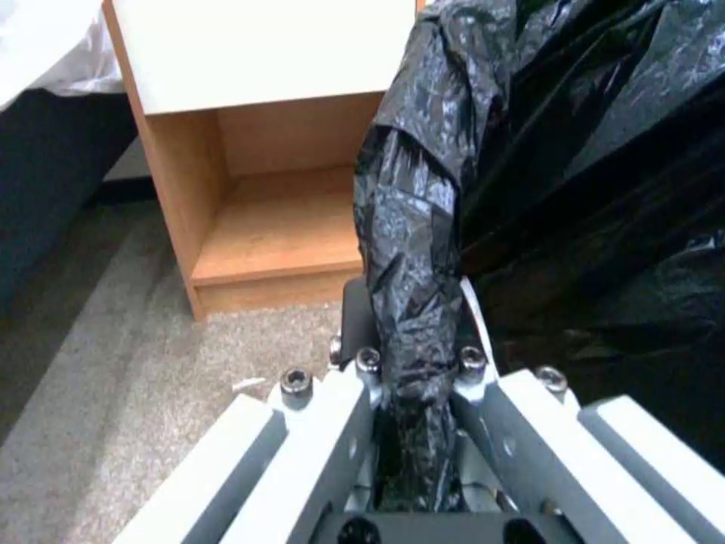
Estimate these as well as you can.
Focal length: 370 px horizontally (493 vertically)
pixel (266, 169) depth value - 856 mm.
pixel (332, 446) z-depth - 74 mm.
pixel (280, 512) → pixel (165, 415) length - 552 mm.
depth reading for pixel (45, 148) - 456 mm.
